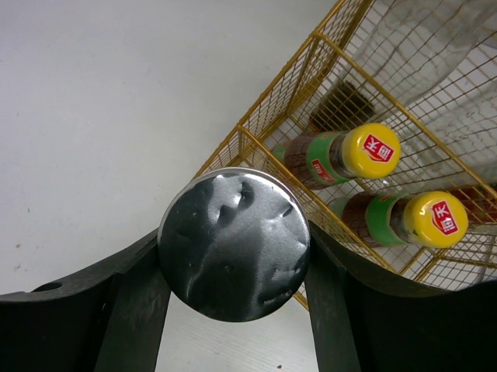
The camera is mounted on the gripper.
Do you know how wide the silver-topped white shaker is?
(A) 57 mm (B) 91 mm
A
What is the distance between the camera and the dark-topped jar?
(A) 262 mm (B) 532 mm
A
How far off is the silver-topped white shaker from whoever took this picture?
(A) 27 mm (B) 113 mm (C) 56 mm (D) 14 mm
B
